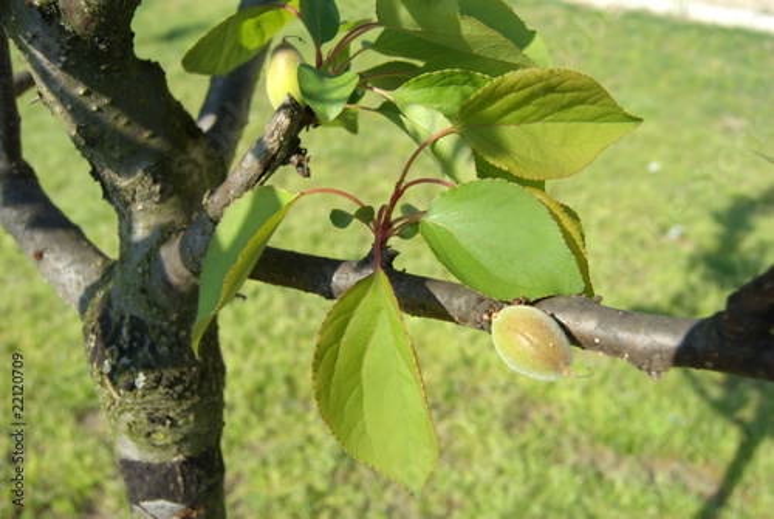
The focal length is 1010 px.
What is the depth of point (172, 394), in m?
0.334
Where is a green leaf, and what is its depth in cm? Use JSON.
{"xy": [375, 384], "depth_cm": 24.0}
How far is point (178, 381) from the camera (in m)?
0.333
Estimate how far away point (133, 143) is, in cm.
31.6
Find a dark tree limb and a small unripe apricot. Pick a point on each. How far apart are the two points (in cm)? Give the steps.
Dark tree limb: at (237, 186), depth: about 26.9 cm
Small unripe apricot: at (531, 343), depth: about 24.6 cm
Offset across the image: about 8.5 cm
Depth offset = 26.9 - 24.6 = 2.3 cm
Distance = sqrt(offset across the image^2 + depth offset^2) = sqrt(8.5^2 + 2.3^2) = 8.8 cm
